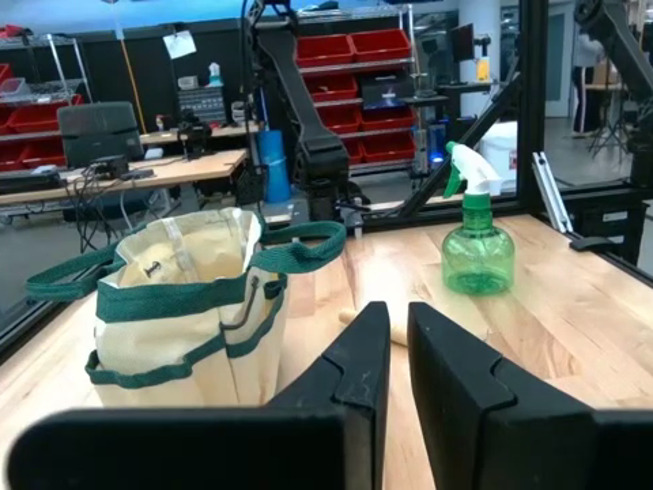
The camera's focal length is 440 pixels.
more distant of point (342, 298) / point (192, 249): point (342, 298)
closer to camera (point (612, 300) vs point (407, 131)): point (612, 300)
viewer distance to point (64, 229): 4131 mm
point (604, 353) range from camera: 371 mm
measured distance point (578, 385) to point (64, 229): 4580 mm
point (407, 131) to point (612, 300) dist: 4188 mm
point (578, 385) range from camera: 337 mm
